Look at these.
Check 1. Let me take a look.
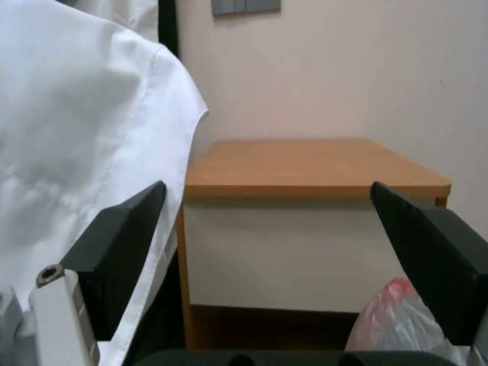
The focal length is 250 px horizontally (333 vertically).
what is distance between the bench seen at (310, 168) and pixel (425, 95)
~43.3cm
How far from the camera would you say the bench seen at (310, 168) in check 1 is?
~41.1cm
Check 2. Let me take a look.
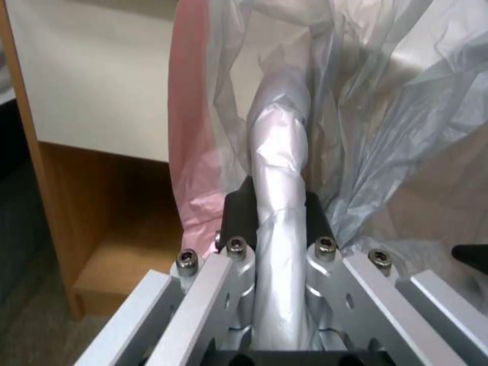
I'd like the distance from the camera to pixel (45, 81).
~29.0cm
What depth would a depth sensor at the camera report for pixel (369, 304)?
~7.2cm
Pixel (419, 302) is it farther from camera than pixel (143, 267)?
no
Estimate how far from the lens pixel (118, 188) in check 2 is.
~56.3cm
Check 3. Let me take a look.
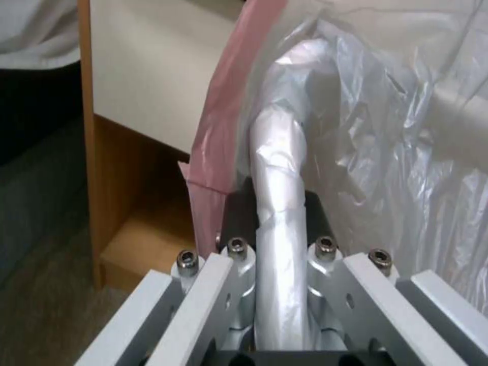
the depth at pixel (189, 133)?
~30.8cm
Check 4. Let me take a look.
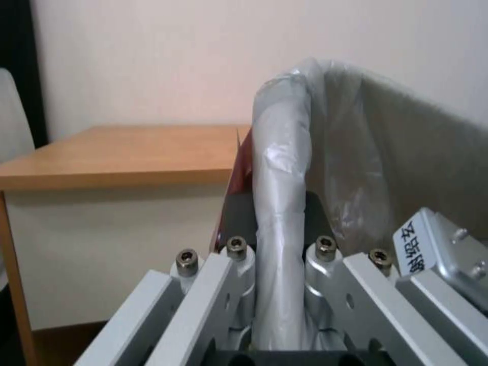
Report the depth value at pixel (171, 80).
~60.5cm
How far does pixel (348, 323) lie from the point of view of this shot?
~8.1cm
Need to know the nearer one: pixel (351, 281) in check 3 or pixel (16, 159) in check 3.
pixel (351, 281) in check 3
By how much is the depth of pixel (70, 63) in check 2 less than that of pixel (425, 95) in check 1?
34.0cm
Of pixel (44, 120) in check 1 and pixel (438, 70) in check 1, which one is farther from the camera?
pixel (438, 70) in check 1
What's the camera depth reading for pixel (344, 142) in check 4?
~13.4cm
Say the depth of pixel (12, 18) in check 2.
~26.5cm
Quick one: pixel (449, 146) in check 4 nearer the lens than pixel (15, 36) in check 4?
yes
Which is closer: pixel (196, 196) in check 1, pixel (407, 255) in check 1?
pixel (407, 255) in check 1
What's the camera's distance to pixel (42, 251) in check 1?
~11.3cm
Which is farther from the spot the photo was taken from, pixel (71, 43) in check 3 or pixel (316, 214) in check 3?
pixel (71, 43) in check 3
